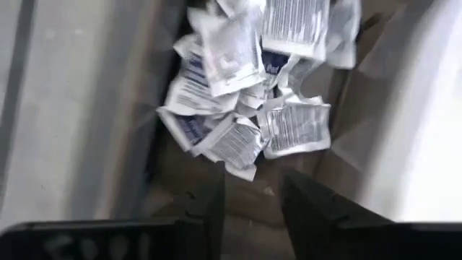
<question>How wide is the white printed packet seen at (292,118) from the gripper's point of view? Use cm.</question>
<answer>5 cm, roughly.</answer>
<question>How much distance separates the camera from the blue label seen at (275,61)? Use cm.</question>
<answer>Estimated at 15 cm.</answer>
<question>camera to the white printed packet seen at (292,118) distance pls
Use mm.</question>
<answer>The white printed packet seen at (292,118) sits about 158 mm away.</answer>
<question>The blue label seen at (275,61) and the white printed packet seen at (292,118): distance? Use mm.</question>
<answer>Roughly 40 mm in a straight line.</answer>
